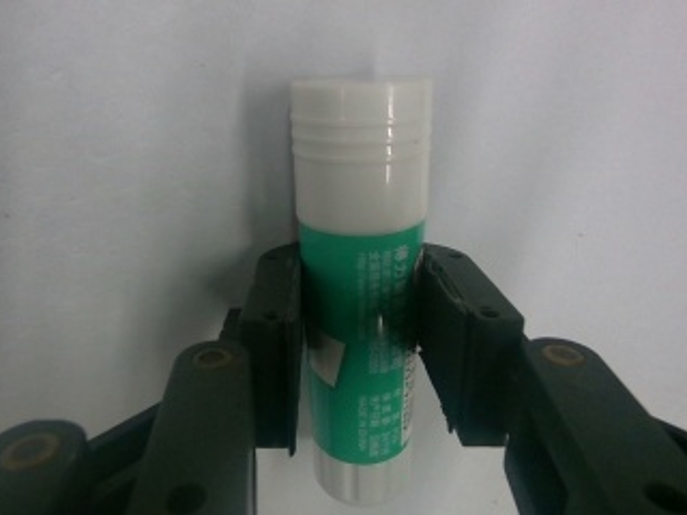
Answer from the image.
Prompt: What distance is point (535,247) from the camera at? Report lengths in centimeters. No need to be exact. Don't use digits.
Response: Thirteen centimetres.

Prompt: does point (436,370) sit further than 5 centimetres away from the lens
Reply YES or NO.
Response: YES.

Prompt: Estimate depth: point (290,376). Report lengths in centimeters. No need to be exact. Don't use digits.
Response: Seven centimetres.

